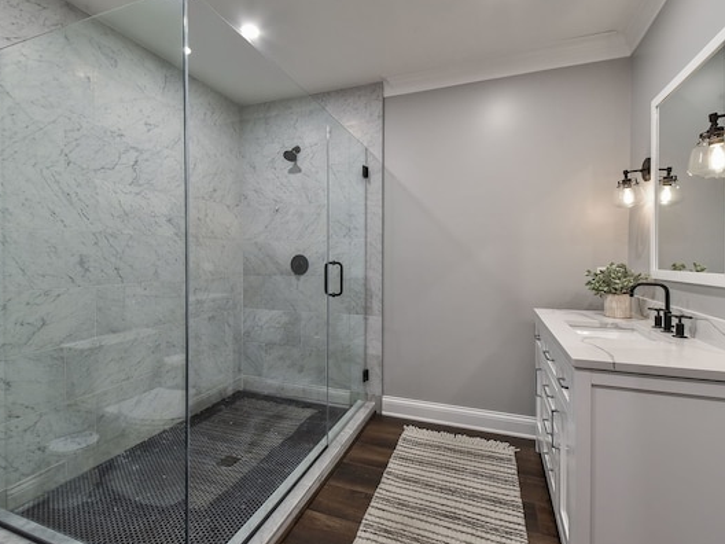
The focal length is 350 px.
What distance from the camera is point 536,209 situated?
248cm

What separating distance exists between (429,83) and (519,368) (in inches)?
86.3

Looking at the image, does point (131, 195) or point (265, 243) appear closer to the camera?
point (131, 195)

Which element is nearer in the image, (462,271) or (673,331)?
(673,331)

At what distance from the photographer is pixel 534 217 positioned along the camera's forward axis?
2.49 metres

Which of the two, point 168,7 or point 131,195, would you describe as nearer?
point 168,7

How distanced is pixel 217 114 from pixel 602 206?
2640 mm

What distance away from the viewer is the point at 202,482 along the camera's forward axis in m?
1.80

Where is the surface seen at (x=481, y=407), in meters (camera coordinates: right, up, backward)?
(0.86, -0.99, -2.65)

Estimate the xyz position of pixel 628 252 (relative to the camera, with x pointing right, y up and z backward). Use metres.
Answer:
(1.70, 0.13, -2.33)

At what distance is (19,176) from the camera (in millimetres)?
1601

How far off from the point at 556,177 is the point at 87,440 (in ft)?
10.4

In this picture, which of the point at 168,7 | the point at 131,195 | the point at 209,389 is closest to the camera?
the point at 168,7

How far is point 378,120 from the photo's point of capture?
282cm

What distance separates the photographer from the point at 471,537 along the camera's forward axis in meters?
1.62

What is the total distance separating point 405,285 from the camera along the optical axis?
282cm

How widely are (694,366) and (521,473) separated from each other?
131 cm

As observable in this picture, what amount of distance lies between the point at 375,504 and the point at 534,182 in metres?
2.22

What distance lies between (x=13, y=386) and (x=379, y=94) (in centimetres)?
289

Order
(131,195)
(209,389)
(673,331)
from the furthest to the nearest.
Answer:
(209,389) → (131,195) → (673,331)

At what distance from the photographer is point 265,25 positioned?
2064 millimetres

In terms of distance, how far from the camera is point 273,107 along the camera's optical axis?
2.47 meters

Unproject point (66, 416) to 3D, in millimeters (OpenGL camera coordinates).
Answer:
(-1486, -723, -1751)
